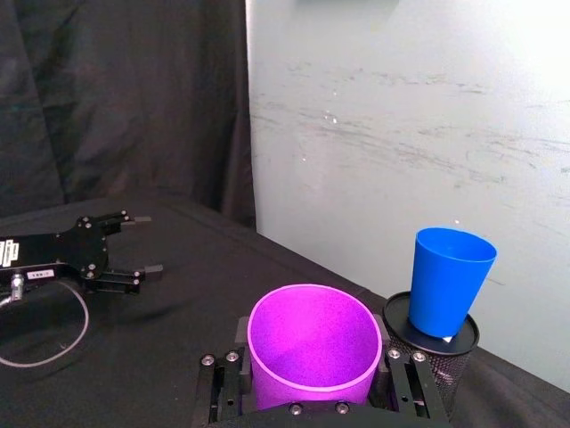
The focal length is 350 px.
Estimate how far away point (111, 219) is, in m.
0.404
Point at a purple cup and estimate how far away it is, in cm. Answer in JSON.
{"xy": [313, 338], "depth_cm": 16.6}
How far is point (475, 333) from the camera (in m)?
0.309
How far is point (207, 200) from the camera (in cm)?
99.6
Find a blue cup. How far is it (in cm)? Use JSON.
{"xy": [442, 269], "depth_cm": 27.3}
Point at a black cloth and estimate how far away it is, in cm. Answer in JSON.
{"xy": [129, 376], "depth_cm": 35.8}
